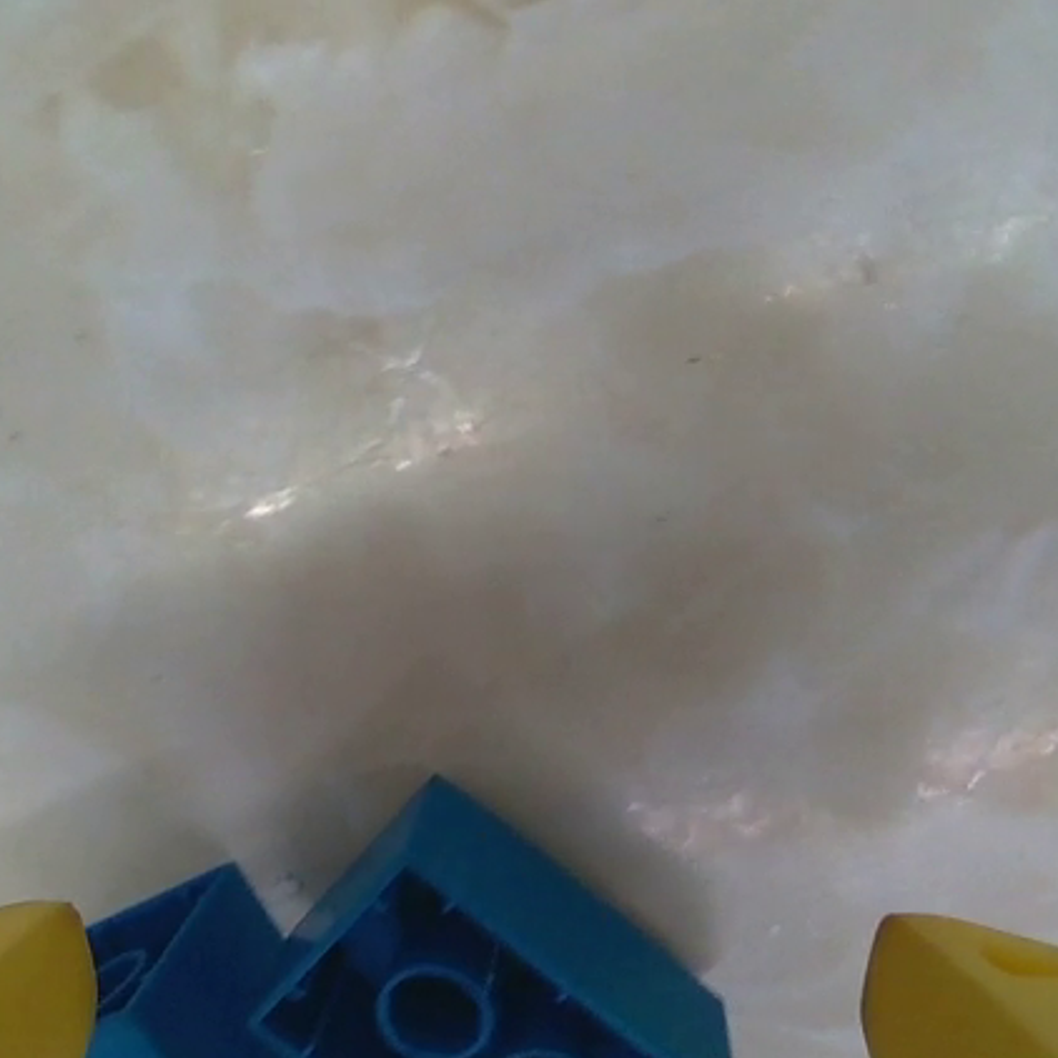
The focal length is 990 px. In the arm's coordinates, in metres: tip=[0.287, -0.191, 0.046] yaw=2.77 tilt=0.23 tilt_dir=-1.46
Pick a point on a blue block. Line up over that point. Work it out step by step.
Blue block: pixel (462, 991)
Spot straight below the gripper: (495, 866)
Gap right in the image ≈ -0.003 m
Gap up in the image ≈ -0.016 m
Image right, in the arm's axes = (cos(yaw), sin(yaw)) = (cos(2.77), sin(2.77)) = (-0.932, 0.363)
Image up, in the arm's axes = (-sin(yaw), cos(yaw)) = (-0.363, -0.932)
Move = gap right × image right + gap up × image up = -0.003 × (-0.932, 0.363) + (-0.016) × (-0.363, -0.932) = (0.009, 0.014) m
Target = tip + move = (0.287, -0.191) + (0.009, 0.014) = (0.296, -0.177) m
Length of the move = √(0.009² + 0.014²) = 0.017 m
Lined up already (within 0.02 m)? 0.017 < 0.02, so yes
